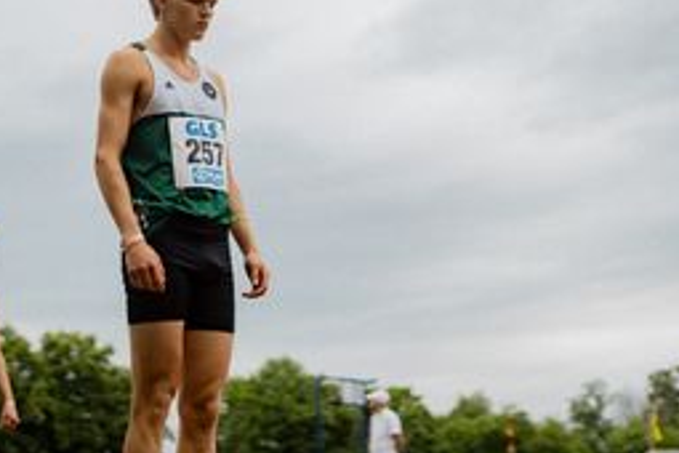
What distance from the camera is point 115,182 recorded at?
4890mm

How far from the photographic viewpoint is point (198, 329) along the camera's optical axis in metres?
5.07

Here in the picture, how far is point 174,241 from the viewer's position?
16.2ft

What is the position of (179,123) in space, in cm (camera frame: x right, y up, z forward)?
(-67, 43, 509)

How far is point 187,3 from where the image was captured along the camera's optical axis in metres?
5.23

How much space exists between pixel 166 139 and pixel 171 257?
511 mm

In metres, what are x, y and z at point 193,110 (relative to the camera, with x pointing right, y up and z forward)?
(-0.63, 0.50, 5.19)

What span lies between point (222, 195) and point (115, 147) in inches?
20.2

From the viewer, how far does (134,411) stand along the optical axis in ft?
16.0

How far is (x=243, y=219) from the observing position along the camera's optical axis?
227 inches

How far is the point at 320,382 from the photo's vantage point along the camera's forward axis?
56.8ft

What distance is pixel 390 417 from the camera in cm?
1722

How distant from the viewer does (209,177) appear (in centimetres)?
512

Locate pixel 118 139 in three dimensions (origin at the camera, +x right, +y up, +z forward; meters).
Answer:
(-0.91, 0.36, 4.98)
